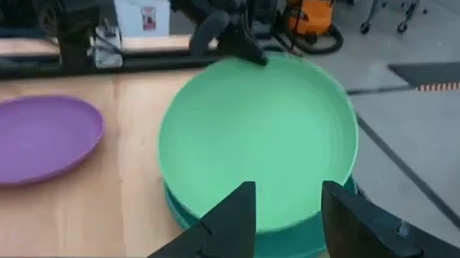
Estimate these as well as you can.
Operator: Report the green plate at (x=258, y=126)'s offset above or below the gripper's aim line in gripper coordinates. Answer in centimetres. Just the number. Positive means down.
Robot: +8.0
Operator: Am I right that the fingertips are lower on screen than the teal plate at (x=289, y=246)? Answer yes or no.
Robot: No.
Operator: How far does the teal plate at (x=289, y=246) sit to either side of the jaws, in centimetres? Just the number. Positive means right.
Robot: +2.6
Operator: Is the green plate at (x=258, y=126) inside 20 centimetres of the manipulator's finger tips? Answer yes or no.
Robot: No.
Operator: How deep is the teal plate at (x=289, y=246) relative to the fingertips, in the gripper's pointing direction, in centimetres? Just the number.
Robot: 19.7
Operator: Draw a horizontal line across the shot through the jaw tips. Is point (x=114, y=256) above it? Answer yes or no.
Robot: No.
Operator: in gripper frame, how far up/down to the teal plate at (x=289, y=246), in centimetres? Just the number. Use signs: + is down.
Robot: +18.3
